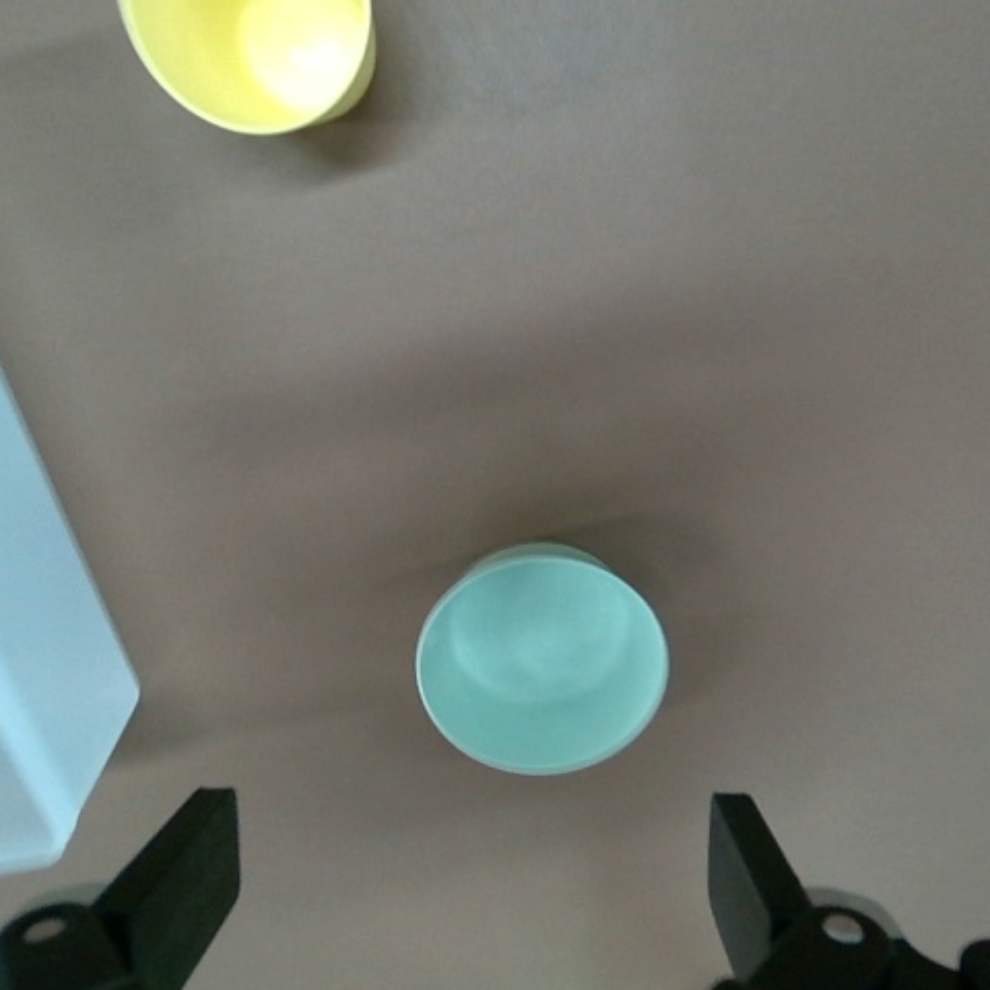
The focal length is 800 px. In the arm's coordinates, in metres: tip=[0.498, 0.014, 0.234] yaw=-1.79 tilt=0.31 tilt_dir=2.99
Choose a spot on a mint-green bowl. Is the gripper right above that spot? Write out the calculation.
Mint-green bowl: at (543, 654)
Where the gripper would land: (494, 444)
Offset right in the picture ≈ 0.022 m
Offset up in the picture ≈ -0.119 m
Picture right, in the arm's axes = (cos(yaw), sin(yaw)) = (cos(-1.79), sin(-1.79)) = (-0.217, -0.976)
Picture up, in the arm's axes = (-sin(yaw), cos(yaw)) = (0.976, -0.217)
Move = offset right · picture right + offset up · picture up = 0.022 · (-0.217, -0.976) + (-0.119) · (0.976, -0.217) = (-0.121, 0.004) m
Target = tip + move = (0.498, 0.014) + (-0.121, 0.004) = (0.377, 0.018) m
Length of the move = √((-0.121)² + 0.004²) = 0.121 m
Lined up (within 0.02 m)? 0.121 ≥ 0.02, so no
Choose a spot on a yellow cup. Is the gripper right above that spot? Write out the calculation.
Yellow cup: at (258, 67)
Where the gripper would land: (494, 444)
Offset right in the picture ≈ -0.089 m
Offset up in the picture ≈ 0.161 m
Picture right, in the arm's axes = (cos(yaw), sin(yaw)) = (cos(-1.79), sin(-1.79)) = (-0.217, -0.976)
Picture up, in the arm's axes = (-sin(yaw), cos(yaw)) = (0.976, -0.217)
Move = offset right · picture right + offset up · picture up = -0.089 · (-0.217, -0.976) + 0.161 · (0.976, -0.217) = (0.176, 0.052) m
Target = tip + move = (0.498, 0.014) + (0.176, 0.052) = (0.674, 0.066) m
Length of the move = √(0.176² + 0.052²) = 0.184 m
Lined up (within 0.02 m)? 0.184 ≥ 0.02, so no
